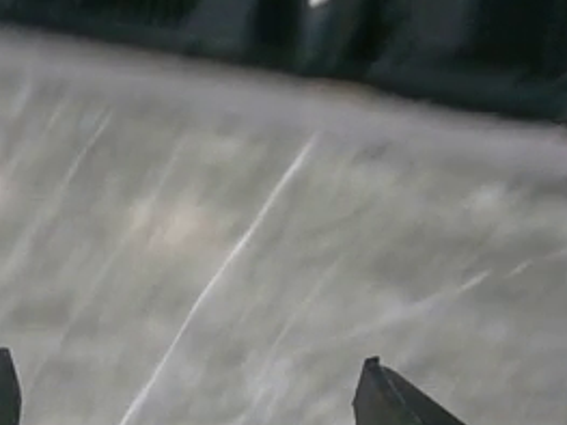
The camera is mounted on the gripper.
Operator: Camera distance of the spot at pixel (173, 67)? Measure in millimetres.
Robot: 296
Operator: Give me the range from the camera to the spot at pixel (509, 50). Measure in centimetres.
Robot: 28.9
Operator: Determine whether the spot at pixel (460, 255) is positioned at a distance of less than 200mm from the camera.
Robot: Nope.
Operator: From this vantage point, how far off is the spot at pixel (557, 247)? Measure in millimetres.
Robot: 323
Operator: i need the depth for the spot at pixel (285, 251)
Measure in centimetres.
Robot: 33.0
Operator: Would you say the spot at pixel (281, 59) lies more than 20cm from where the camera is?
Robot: Yep.
